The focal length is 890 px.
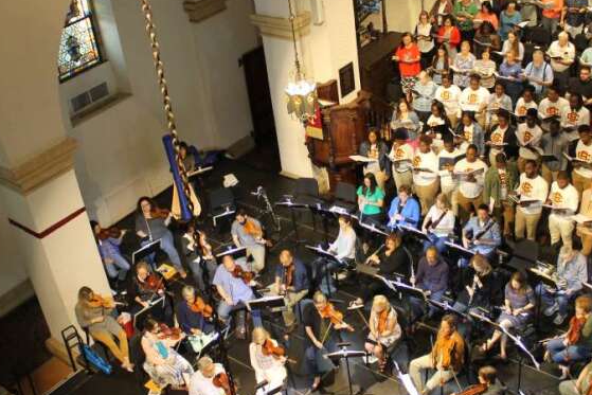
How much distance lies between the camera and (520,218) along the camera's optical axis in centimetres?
1229

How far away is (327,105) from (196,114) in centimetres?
262

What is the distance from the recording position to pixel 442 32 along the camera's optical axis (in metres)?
15.6

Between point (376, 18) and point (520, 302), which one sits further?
point (376, 18)

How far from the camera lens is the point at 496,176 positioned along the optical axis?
1210 cm

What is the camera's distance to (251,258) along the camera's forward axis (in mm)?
12986

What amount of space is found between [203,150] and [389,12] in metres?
5.21

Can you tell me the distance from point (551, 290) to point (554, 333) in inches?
22.8

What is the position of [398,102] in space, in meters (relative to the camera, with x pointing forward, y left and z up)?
(15.24, -1.78, 1.65)

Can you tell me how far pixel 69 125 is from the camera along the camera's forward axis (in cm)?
1346

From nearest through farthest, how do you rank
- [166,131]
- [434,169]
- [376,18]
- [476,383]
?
[476,383] → [434,169] → [166,131] → [376,18]

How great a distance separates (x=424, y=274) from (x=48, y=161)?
4.71 m

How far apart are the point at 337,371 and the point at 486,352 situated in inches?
71.7

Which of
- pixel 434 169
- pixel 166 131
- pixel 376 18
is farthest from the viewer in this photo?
pixel 376 18

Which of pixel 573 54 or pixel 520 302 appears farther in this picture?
pixel 573 54

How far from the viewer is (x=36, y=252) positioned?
10771mm

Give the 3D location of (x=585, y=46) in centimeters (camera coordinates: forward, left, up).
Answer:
(1490, -491, 257)

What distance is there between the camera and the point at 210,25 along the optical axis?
49.3 ft

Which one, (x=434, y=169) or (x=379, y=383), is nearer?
(x=379, y=383)

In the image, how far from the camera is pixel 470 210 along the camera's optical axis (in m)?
12.6

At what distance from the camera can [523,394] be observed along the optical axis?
368 inches

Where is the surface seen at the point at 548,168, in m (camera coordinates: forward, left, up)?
(12.39, -3.55, 0.40)

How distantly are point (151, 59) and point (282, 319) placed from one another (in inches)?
203
